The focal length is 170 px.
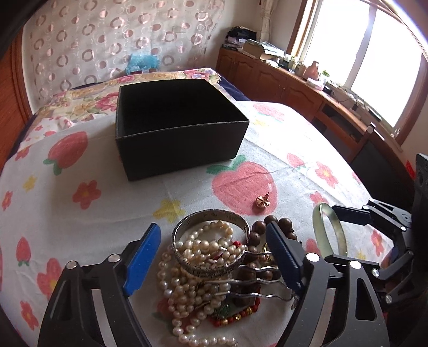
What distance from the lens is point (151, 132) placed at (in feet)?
0.39

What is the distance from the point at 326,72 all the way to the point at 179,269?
5.736ft

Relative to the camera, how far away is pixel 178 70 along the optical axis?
1.64 metres

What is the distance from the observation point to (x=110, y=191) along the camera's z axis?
0.14 meters

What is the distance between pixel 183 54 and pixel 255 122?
1916 mm

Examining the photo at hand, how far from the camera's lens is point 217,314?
0.09 m

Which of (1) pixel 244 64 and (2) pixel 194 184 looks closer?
(2) pixel 194 184

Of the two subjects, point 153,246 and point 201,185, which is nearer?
point 153,246

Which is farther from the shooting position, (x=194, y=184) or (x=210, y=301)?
(x=194, y=184)

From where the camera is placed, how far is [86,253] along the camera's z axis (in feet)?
0.33

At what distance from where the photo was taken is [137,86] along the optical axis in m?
0.18

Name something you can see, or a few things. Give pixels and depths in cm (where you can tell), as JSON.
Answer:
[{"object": "small gold earring", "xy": [261, 201], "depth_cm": 16.6}, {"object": "circle-patterned curtain", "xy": [107, 40]}, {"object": "pearl necklace", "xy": [187, 288]}, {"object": "floral quilt", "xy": [94, 98], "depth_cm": 74.2}, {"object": "open black box", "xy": [182, 144], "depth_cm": 14.4}, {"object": "silver bangle", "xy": [214, 216]}]

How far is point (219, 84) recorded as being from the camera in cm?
108.4

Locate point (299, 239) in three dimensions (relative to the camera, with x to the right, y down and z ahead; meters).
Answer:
(0.091, 0.061, 0.150)

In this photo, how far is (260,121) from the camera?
27.8cm

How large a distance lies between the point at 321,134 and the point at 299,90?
41.97 inches

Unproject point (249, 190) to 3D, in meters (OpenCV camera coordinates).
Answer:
(0.039, 0.009, 0.177)

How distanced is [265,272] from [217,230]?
5.5cm
